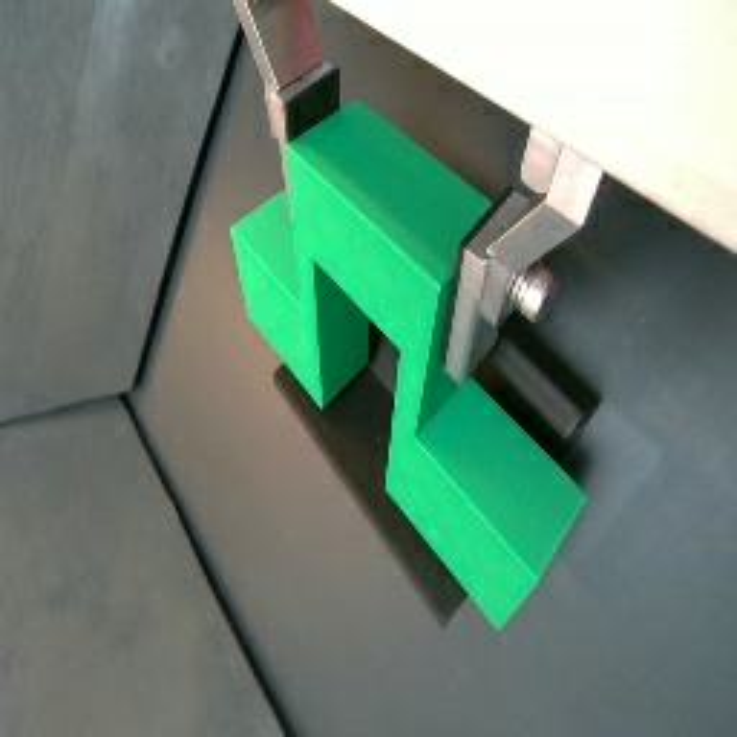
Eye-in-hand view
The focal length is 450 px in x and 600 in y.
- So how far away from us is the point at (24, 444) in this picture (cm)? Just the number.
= 37.0
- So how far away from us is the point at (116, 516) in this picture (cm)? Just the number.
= 34.0
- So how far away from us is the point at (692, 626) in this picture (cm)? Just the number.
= 16.2
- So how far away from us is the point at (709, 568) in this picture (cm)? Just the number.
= 15.8
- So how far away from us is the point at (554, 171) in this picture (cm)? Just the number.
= 9.1
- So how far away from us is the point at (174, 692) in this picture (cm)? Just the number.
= 28.8
